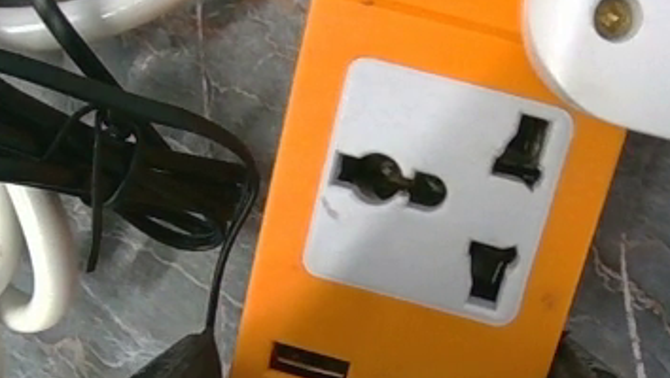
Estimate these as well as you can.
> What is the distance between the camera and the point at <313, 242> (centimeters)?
It's roughly 12.3 cm from the lens.
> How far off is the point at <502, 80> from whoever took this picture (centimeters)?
11.4 cm or so.
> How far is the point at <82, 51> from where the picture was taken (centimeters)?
Somewhere near 13.1 cm.
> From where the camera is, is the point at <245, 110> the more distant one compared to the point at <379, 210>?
Yes
